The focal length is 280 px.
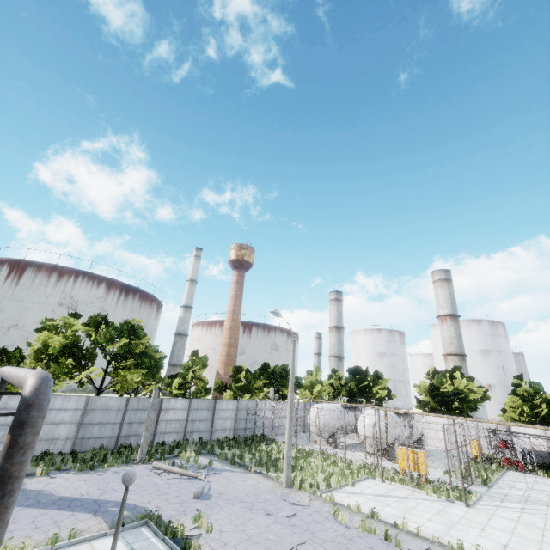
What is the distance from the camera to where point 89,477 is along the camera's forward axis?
15328 millimetres

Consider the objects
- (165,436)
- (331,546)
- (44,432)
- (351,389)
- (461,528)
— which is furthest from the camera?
(351,389)

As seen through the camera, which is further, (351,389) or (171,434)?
(351,389)

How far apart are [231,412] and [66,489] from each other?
17180mm

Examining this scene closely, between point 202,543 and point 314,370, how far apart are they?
36484 mm

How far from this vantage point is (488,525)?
1339cm

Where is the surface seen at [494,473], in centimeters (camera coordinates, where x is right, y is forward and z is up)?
(1889, 2366, -1704)

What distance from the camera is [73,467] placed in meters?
16.2

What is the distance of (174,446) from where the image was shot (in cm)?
2234

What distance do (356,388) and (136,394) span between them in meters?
29.2

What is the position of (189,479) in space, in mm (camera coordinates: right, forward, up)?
(-5028, 16172, -12053)

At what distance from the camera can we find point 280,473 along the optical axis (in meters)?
18.7

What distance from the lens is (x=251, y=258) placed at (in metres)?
79.4

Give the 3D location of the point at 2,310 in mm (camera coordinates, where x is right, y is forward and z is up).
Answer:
(-65422, 65938, -8551)

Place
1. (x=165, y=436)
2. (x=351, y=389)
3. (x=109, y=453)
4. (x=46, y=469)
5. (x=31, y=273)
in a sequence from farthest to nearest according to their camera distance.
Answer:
(x=31, y=273) > (x=351, y=389) > (x=165, y=436) > (x=109, y=453) > (x=46, y=469)

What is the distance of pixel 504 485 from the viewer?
66.7 ft

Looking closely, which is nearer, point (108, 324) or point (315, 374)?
point (108, 324)

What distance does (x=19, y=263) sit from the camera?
70.4 meters

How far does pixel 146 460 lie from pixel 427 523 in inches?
666

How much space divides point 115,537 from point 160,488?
10885 millimetres

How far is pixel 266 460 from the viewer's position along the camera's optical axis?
20.8 meters

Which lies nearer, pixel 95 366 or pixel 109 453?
pixel 109 453

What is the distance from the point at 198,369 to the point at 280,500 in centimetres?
1970
